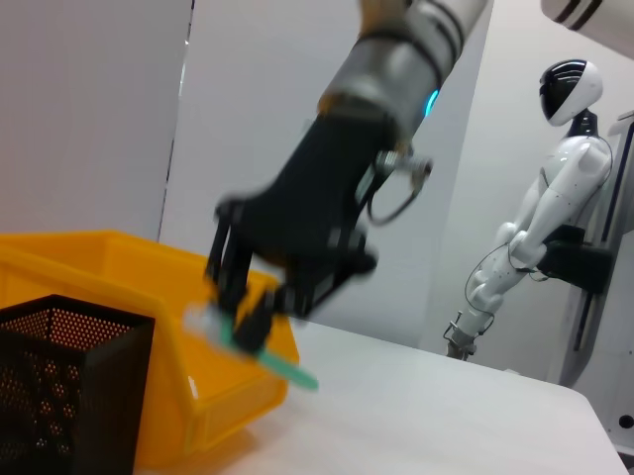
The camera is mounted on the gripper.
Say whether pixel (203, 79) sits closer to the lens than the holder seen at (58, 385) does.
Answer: No.
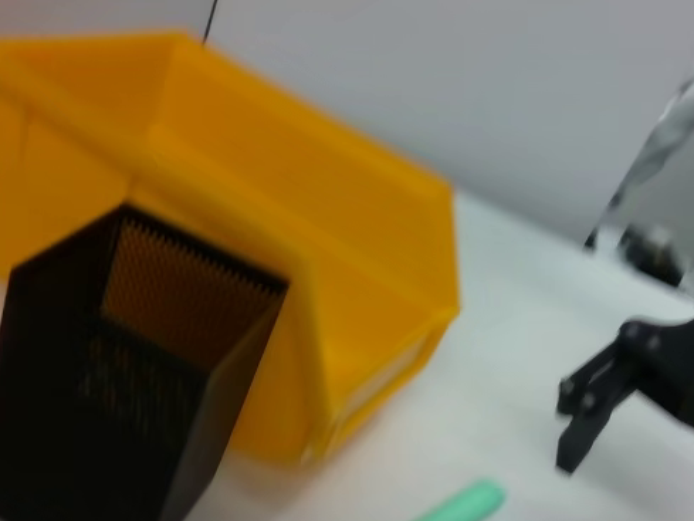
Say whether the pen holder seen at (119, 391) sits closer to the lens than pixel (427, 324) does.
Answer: Yes.
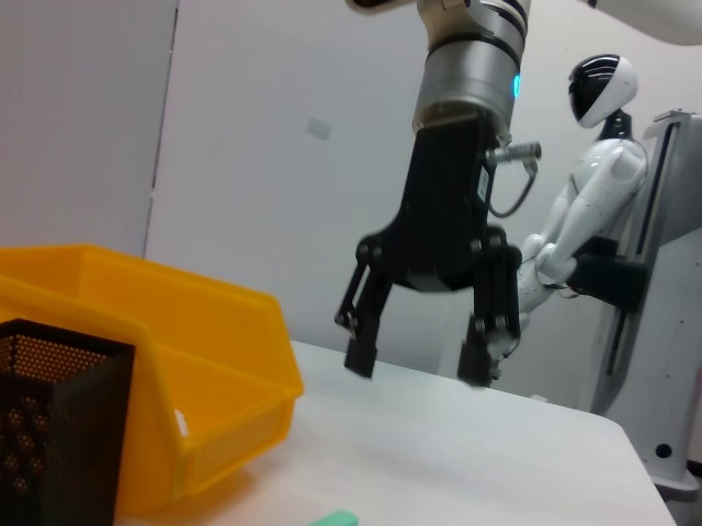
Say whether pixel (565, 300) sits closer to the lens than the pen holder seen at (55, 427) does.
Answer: No.
